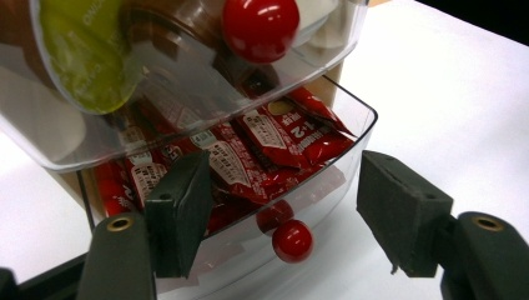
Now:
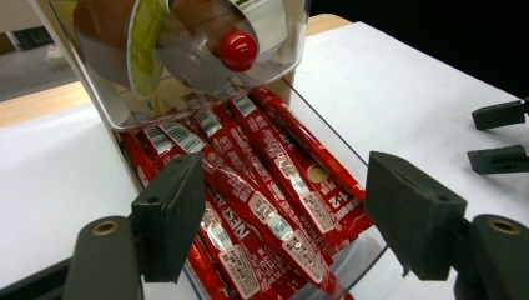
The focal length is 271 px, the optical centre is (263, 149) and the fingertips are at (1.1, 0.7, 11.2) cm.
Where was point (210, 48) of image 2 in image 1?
[209, 19]
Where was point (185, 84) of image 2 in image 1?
[167, 88]
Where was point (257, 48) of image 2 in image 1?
[298, 15]
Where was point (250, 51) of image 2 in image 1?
[285, 21]
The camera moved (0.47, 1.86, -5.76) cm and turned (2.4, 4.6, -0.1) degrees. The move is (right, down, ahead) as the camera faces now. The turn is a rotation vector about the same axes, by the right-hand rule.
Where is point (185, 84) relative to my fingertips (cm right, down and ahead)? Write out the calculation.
Same point in image 1: (167, 88)
Lens distortion: small
Without the rotation = (167, 88) rotated by (-2.4, -4.6, 0.1) degrees = (143, 98)
Parallax in x = 143 - 185 = -42 px
Pixels from centre = 143 - 263 = -120 px
Depth = (focal length * move right - pixels from centre * move ahead) / parallax = (271 * 0.47 - (-120) * (-5.76)) / (-42) = (127.37 - 691.2) / (-42) = -563.83 / (-42) = 13.4 cm
Right of the camera = (x - centre x) * depth / focal length = (185 - 263) * 13.4 / 271 = -3.9 cm
Down from the camera = (y - centre y) * depth / focal length = (84 - 149) * 13.4 / 271 = -3.2 cm
From the fingertips = (right, down, depth) - fingertips = (-3.9, -3.2, 13.4) - (1.1, 0.7, 11.2) = (-5.0, -3.9, 2.2) cm
Between the fingers? no
